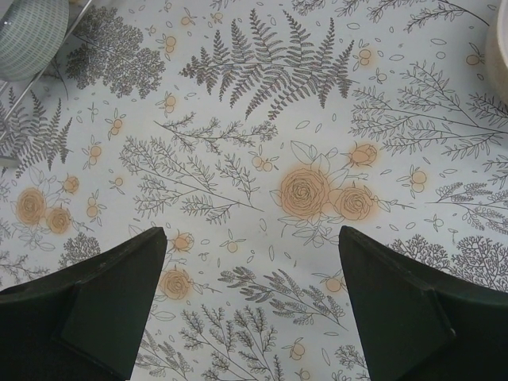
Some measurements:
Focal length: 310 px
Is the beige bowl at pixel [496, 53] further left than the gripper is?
Nope.
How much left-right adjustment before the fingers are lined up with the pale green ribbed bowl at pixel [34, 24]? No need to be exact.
7 in left.
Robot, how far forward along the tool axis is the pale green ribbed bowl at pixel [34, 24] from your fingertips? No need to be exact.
8 in.
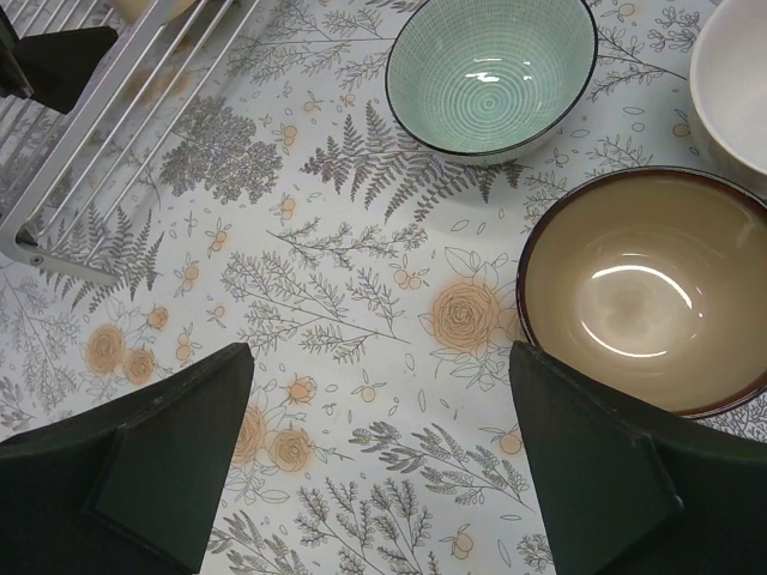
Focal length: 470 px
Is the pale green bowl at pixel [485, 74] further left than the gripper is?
Nope.
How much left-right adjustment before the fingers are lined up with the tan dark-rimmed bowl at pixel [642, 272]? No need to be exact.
5 in right.
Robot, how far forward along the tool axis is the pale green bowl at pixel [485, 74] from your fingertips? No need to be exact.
8 in.
